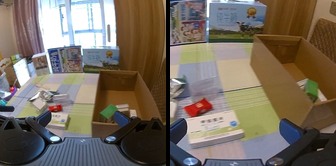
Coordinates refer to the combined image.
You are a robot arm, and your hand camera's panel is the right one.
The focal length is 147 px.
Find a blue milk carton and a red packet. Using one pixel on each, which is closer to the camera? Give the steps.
Blue milk carton: pixel (177, 23), depth ≈ 55.8 cm
Red packet: pixel (198, 106), depth ≈ 36.0 cm
Depths: 36.0 < 55.8
Closer: red packet
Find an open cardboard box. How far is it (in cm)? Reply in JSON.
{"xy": [277, 81], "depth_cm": 35.0}
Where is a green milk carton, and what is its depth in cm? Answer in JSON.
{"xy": [237, 21], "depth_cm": 61.6}
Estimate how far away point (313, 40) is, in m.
0.842
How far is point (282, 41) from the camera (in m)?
0.497
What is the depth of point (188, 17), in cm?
55.8
